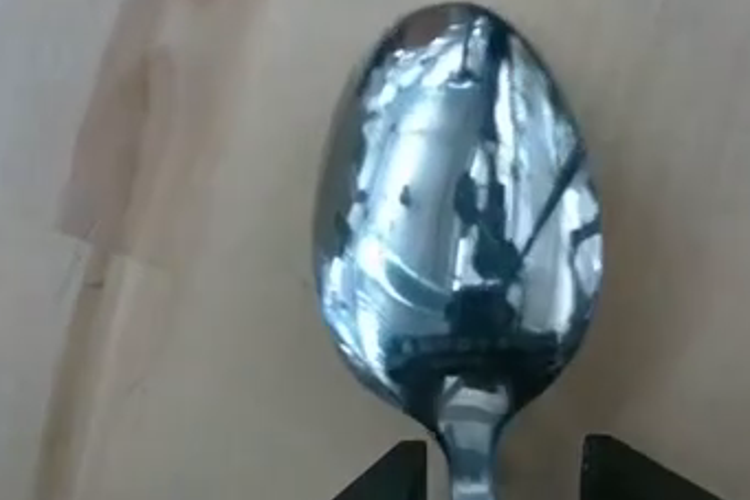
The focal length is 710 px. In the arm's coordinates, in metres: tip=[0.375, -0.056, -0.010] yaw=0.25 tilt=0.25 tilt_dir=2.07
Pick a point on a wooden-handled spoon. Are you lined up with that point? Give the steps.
Wooden-handled spoon: at (462, 357)
Spot straight below the gripper: (507, 465)
Error right in the picture ~ -0.007 m
Error up in the picture ~ 0.018 m
Picture right, in the arm's axes = (cos(yaw), sin(yaw)) = (cos(0.25), sin(0.25)) = (0.969, 0.247)
Picture up, in the arm's axes = (-sin(yaw), cos(yaw)) = (-0.247, 0.969)
Move = error right * picture right + error up * picture up = -0.007 * (0.969, 0.247) + 0.018 * (-0.247, 0.969) = (-0.011, 0.016) m
New position = tip + move = (0.375, -0.056) + (-0.011, 0.016) = (0.364, -0.040) m
Length of the move = sqrt((-0.011)**2 + 0.016**2) = 0.019 m
Lined up (within 0.02 m)? 0.019 < 0.02, so yes
